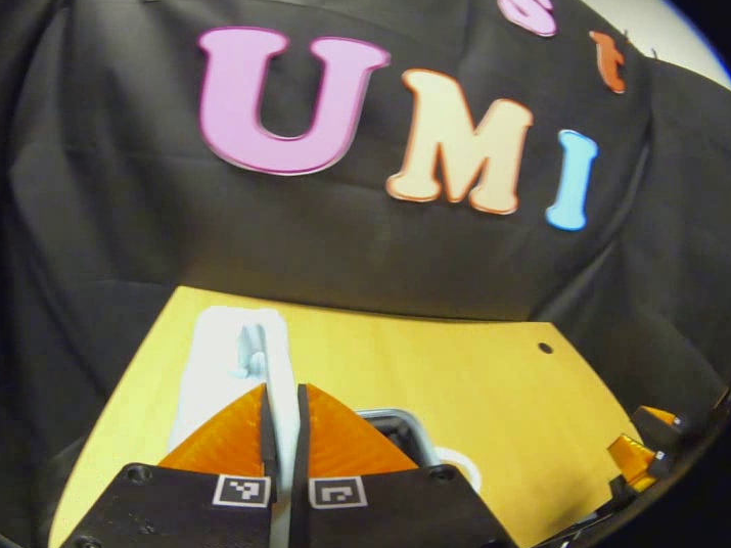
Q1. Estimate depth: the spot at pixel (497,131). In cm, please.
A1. around 57.5 cm

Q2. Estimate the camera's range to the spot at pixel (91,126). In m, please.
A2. around 0.373 m

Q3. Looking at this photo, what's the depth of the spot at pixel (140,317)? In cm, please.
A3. around 61.8 cm

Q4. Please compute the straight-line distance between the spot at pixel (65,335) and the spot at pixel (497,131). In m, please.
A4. around 1.129 m

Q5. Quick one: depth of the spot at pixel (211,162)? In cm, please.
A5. around 48.5 cm

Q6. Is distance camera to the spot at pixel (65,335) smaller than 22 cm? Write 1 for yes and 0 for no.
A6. 0

